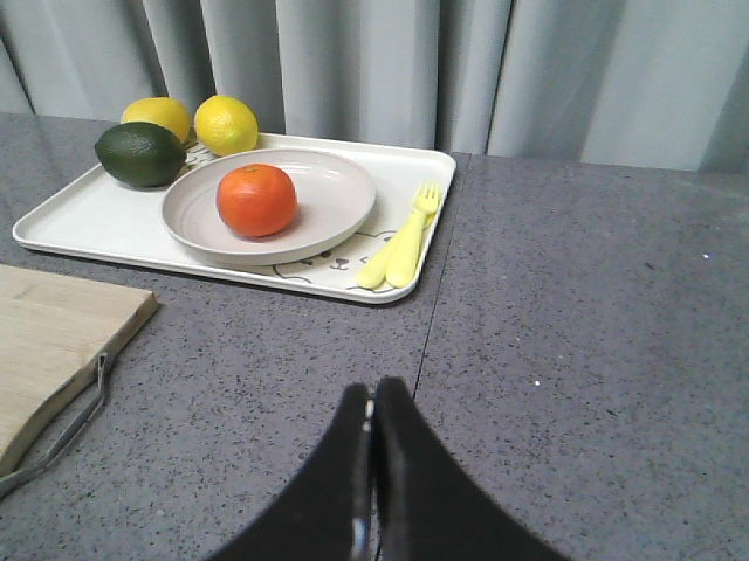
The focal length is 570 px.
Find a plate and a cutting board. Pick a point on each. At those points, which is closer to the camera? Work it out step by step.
Plate: pixel (336, 192), depth ≈ 59.6 cm
Cutting board: pixel (61, 320), depth ≈ 42.1 cm
Compare the depths: 42.1 < 59.6
Answer: cutting board
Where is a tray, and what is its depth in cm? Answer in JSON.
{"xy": [95, 219], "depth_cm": 56.2}
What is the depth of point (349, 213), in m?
0.559
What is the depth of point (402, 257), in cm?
48.2
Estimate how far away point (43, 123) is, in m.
0.767
